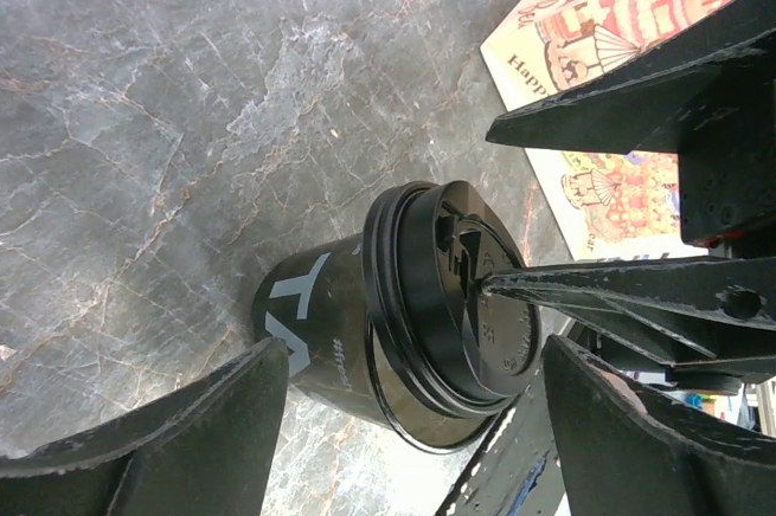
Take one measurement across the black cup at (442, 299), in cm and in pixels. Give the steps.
Real size ~ 9.8 cm
Edge pixels: (316, 399), (513, 244)
Size in pixels = sqrt((513 - 316)**2 + (399 - 244)**2) = 251 px
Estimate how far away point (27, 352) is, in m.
0.164
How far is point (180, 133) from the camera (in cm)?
20.5
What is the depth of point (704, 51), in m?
0.148
